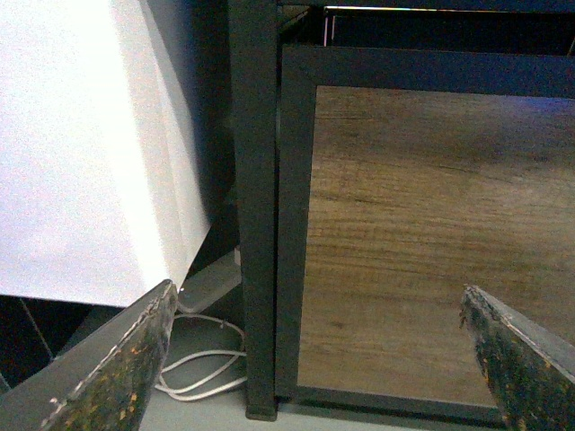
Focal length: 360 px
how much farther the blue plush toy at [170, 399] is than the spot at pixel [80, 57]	Can't see any blue plush toy.
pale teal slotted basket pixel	Not in view.
